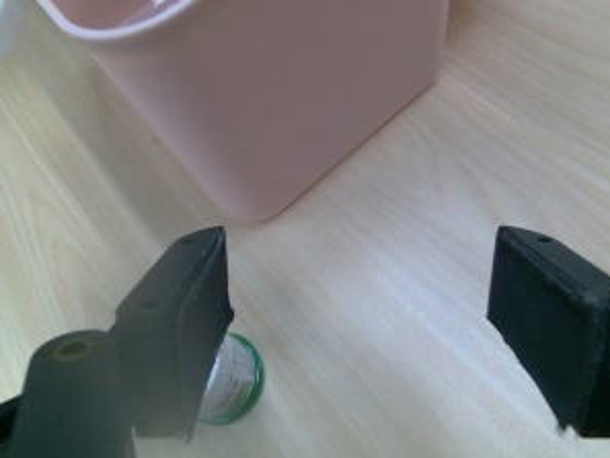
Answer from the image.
Estimate the distance between the camera and the surface at <537, 70>. Give it in centimeters. Leave out the unit. 23.9
The surface at <204, 239> vs the jar at pixel <235, 378>: is the first one farther from the camera? Yes or no? No
What's the depth to the surface at <241, 89>? Give it in centimeters. Leave out the unit. 15.3
Between the surface at <27, 317> and the surface at <578, 216>, which is further from where the shot was taken? surface at <27, 317>
